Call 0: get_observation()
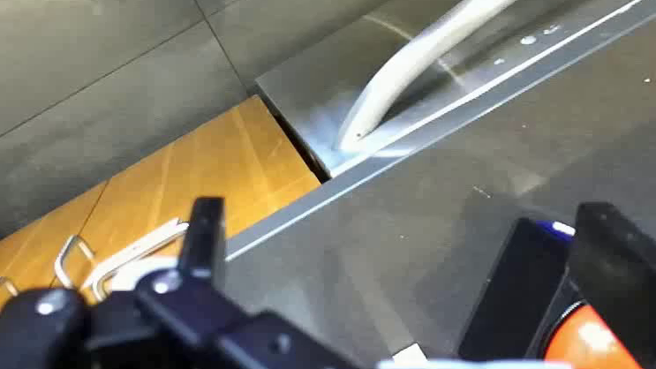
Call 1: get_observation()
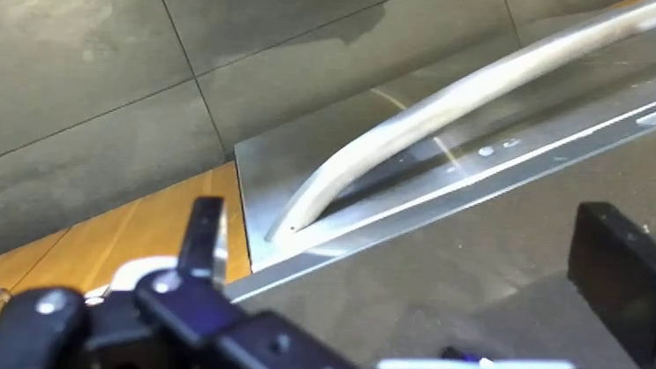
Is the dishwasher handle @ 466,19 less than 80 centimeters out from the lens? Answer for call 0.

yes

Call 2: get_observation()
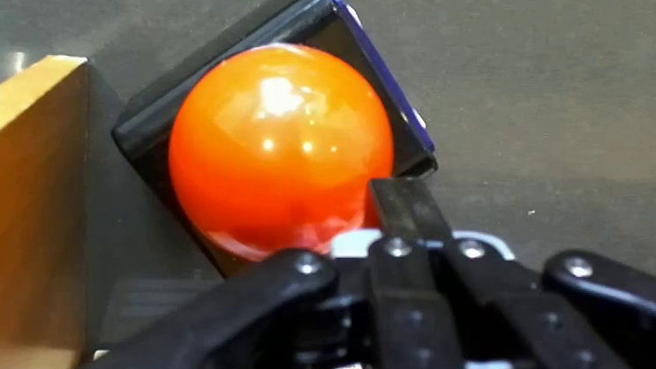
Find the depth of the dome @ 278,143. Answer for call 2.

approximately 20.0 centimeters

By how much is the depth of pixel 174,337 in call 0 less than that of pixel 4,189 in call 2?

8.3 centimeters

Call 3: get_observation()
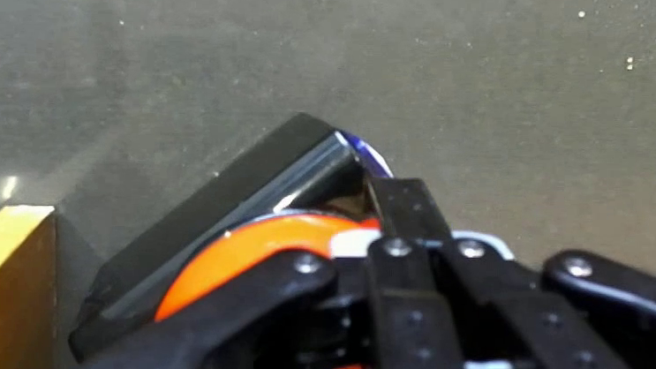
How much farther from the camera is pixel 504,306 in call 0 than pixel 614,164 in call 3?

13.4 centimeters

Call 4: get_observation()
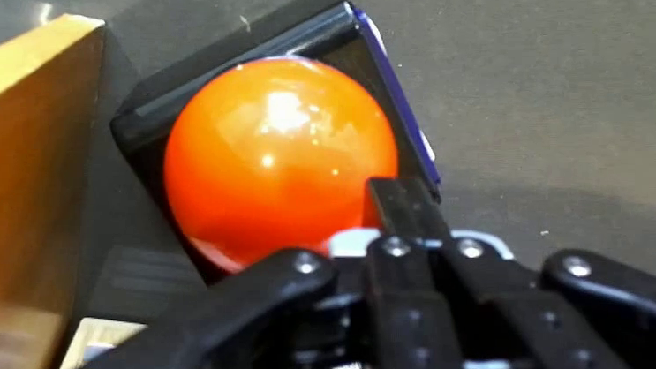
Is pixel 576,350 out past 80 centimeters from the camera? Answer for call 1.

no

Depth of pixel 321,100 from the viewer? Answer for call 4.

approximately 20.0 centimeters

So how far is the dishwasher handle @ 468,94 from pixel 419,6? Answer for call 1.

approximately 73.6 centimeters

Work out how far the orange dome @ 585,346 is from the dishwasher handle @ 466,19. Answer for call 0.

approximately 24.9 centimeters

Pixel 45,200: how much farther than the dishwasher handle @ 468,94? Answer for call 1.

approximately 66.7 centimeters

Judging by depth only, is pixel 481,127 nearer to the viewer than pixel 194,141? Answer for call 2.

no

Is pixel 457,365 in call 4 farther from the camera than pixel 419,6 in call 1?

no

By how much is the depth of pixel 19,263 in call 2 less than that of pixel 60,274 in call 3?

5.2 centimeters

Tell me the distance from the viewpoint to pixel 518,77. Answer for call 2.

approximately 35.7 centimeters

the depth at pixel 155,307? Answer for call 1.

approximately 10.8 centimeters

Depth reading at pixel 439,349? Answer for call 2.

approximately 9.3 centimeters

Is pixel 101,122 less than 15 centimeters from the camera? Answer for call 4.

no

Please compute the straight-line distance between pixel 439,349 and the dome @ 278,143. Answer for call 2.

approximately 11.6 centimeters

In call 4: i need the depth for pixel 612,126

approximately 35.2 centimeters

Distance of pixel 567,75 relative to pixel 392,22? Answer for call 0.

approximately 59.9 centimeters

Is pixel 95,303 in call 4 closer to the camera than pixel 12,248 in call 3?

no

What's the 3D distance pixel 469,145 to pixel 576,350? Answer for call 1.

approximately 15.3 centimeters

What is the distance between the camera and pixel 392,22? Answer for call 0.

approximately 99.8 centimeters

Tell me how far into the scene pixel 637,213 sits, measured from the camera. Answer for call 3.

approximately 30.5 centimeters

